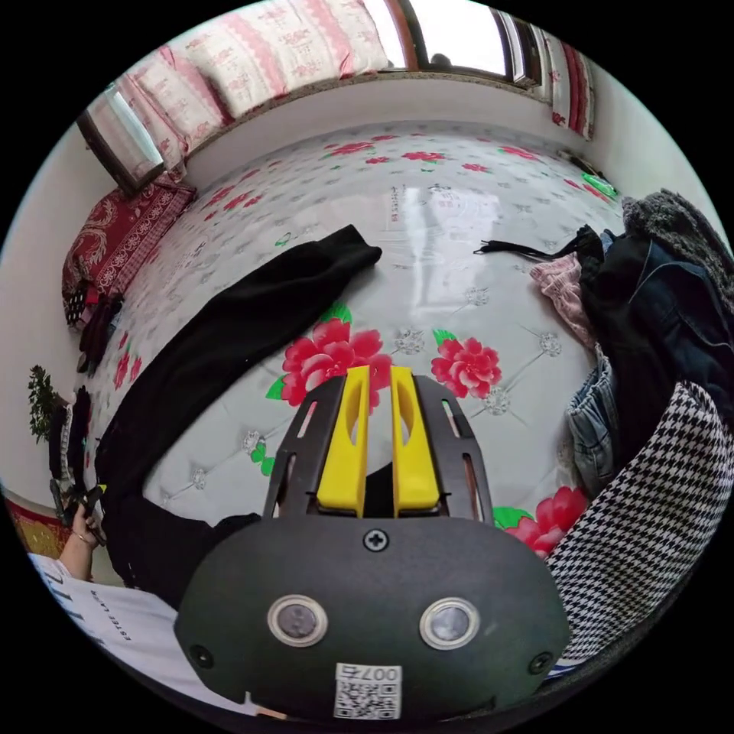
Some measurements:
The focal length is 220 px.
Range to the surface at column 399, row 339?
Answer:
11.1 inches.
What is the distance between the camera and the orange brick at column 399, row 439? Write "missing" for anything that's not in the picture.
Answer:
missing
